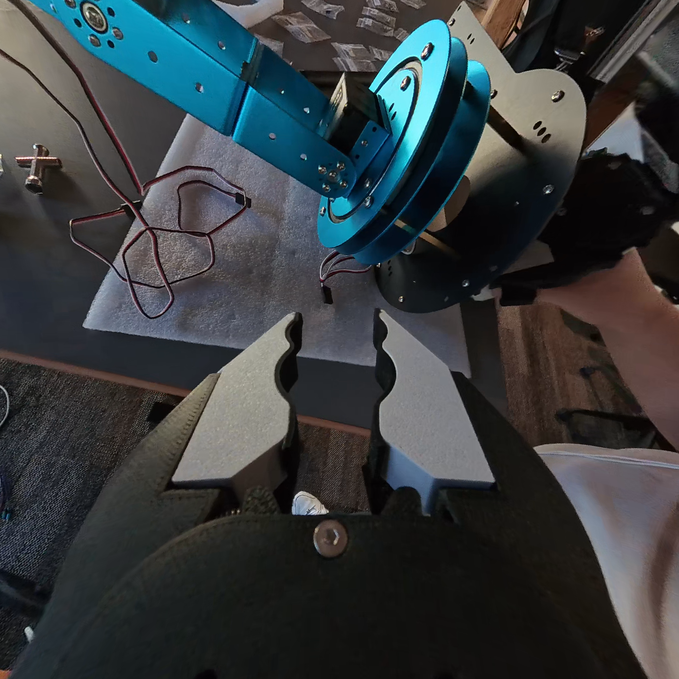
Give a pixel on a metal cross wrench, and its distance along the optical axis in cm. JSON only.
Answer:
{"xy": [36, 165], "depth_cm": 21.9}

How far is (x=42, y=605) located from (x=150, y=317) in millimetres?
1233

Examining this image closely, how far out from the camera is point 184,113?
0.289 metres

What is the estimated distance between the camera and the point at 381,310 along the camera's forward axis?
135 mm

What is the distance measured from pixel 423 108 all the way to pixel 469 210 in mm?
75

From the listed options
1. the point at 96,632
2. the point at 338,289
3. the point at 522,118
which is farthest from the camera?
the point at 338,289

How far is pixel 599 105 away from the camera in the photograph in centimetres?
292.6

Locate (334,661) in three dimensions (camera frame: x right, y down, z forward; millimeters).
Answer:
(-1, 43, 38)

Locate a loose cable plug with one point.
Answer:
(327, 290)

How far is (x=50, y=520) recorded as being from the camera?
2.982ft

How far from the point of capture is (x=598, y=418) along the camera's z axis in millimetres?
1574

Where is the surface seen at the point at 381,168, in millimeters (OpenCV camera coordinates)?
(21, -87, 145)

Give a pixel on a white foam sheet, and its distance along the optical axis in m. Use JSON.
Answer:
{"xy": [238, 279], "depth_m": 0.223}

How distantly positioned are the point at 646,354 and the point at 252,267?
0.352 metres

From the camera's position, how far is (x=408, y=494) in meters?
0.060

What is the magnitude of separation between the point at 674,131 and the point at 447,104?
0.352ft

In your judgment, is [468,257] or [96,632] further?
[468,257]

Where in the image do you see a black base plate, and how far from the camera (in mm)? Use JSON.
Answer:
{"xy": [514, 184], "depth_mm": 157}

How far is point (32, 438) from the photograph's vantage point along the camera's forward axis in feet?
3.211

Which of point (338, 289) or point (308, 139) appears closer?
point (308, 139)

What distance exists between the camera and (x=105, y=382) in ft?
3.614
